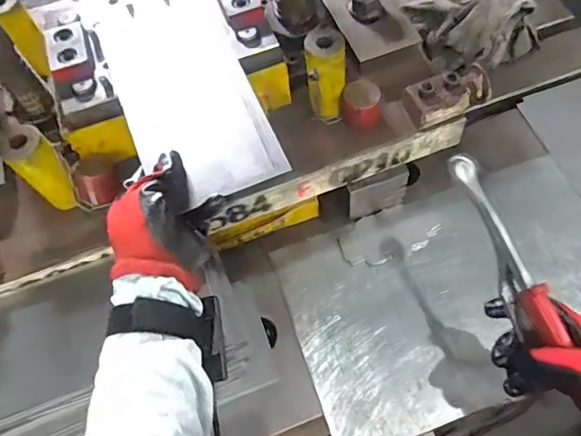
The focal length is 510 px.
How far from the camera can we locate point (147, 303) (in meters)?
0.37

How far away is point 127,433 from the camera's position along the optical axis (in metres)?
0.32

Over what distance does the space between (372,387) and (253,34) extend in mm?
400

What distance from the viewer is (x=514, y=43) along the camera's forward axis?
2.442 feet

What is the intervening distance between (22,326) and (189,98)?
0.28 m

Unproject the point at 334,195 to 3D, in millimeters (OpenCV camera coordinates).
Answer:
(58, -29, 655)

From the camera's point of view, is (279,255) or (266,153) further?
(279,255)

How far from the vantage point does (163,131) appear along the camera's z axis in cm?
48.3

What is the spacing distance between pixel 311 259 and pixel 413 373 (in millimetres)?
182

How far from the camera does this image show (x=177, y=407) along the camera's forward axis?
0.34 meters

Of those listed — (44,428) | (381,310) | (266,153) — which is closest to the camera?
(266,153)

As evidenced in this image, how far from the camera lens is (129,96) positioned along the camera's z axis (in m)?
0.50

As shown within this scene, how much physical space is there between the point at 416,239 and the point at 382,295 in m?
0.09

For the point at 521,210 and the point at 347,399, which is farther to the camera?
the point at 521,210

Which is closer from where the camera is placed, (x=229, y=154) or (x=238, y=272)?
(x=229, y=154)

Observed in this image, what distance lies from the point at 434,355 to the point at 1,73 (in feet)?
1.75

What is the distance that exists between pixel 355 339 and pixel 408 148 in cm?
22.8

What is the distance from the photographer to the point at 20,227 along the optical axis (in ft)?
1.84

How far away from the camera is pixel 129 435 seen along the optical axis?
1.052 feet

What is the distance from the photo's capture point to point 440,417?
1.767ft

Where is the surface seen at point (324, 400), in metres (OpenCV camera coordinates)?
(0.039, 0.202, 0.561)

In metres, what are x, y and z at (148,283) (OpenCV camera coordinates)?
(-0.101, 0.047, 0.371)

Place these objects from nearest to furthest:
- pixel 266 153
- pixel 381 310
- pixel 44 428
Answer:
1. pixel 266 153
2. pixel 44 428
3. pixel 381 310
